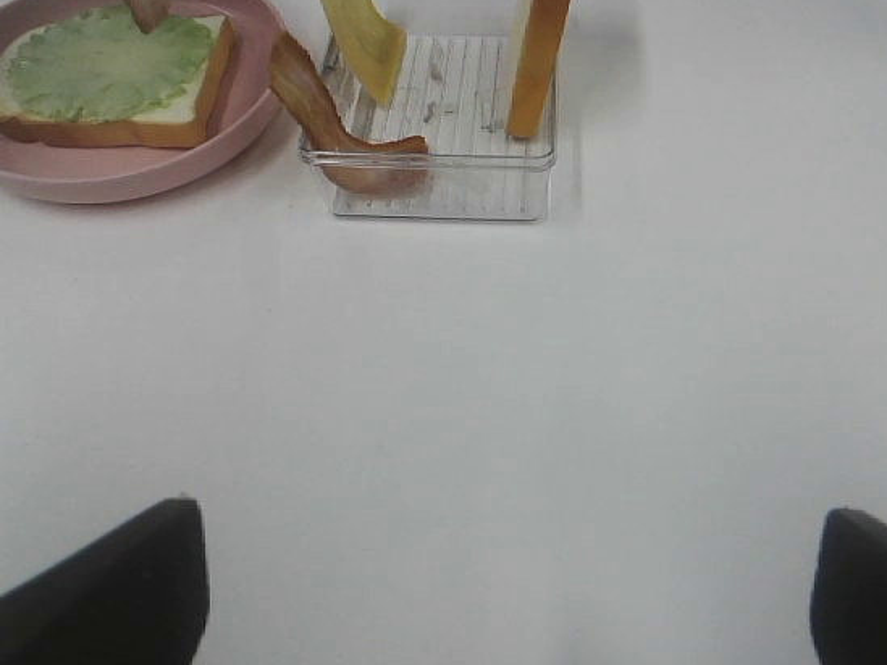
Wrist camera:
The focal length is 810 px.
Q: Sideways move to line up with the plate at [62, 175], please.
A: left: 25 centimeters
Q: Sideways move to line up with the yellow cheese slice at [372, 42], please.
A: left: 8 centimeters
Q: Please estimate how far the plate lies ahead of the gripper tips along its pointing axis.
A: 37 centimeters
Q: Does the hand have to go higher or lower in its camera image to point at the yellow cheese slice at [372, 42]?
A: up
